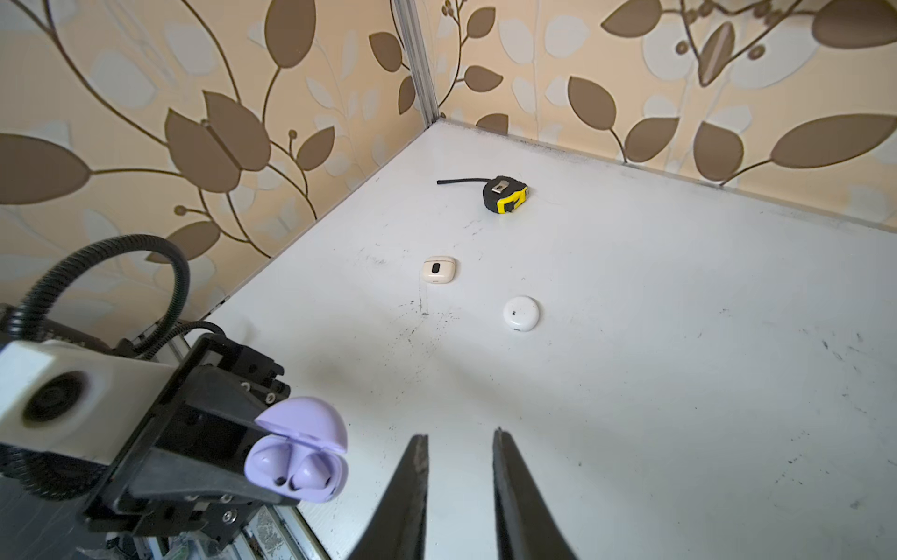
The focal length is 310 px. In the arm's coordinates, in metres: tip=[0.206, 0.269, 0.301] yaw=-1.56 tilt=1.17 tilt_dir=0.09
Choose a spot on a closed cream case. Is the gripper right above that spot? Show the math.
Closed cream case: pixel (437, 268)
Going straight down, the gripper lands at: (513, 525)
Gap right in the image ≈ -0.084 m
Gap up in the image ≈ 0.311 m
Image right, in the arm's axes = (cos(yaw), sin(yaw)) = (cos(-1.56), sin(-1.56)) = (0.011, -1.000)
Image up, in the arm's axes = (-sin(yaw), cos(yaw)) = (1.000, 0.011)
Move = gap right × image right + gap up × image up = -0.084 × (0.011, -1.000) + 0.311 × (1.000, 0.011) = (0.310, 0.087) m
Goal = tip + move = (0.206, 0.269) + (0.310, 0.087) = (0.516, 0.356) m
Distance to move = √(0.310² + 0.087²) = 0.322 m
Lined up (within 0.02 m)? 0.322 ≥ 0.02, so no
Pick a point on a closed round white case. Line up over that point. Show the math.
Closed round white case: pixel (521, 313)
Going straight down, the gripper lands at: (513, 525)
Gap right in the image ≈ 0.036 m
Gap up in the image ≈ 0.219 m
Image right, in the arm's axes = (cos(yaw), sin(yaw)) = (cos(-1.56), sin(-1.56)) = (0.011, -1.000)
Image up, in the arm's axes = (-sin(yaw), cos(yaw)) = (1.000, 0.011)
Move = gap right × image right + gap up × image up = 0.036 × (0.011, -1.000) + 0.219 × (1.000, 0.011) = (0.219, -0.034) m
Goal = tip + move = (0.206, 0.269) + (0.219, -0.034) = (0.425, 0.235) m
Distance to move = √(0.219² + (-0.034)²) = 0.222 m
Lined up before the move (within 0.02 m)? 0.222 ≥ 0.02, so no
